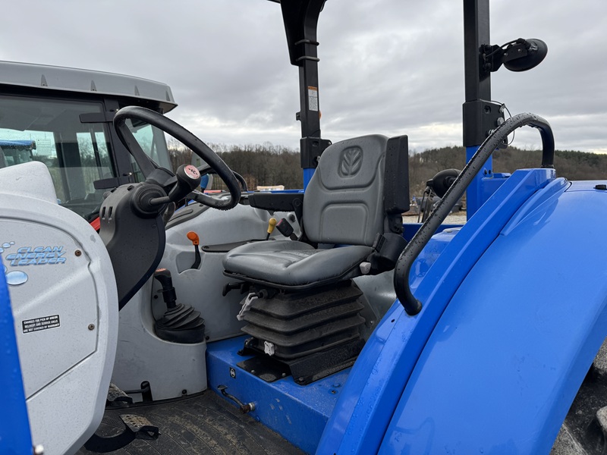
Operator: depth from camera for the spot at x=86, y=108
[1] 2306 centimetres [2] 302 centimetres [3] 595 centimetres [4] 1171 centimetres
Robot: [2]
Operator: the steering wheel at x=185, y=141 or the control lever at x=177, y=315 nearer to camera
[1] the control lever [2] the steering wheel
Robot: [2]
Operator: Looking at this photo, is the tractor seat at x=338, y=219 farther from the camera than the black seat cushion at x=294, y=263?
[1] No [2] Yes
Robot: [2]
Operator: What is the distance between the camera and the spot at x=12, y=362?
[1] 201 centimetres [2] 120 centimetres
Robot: [2]
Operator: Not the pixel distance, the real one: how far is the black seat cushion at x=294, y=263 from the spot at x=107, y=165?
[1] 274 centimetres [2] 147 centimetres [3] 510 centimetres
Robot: [2]
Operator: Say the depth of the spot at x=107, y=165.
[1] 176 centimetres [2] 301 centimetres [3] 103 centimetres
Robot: [2]
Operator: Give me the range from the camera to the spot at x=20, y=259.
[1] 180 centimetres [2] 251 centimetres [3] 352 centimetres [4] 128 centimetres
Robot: [4]
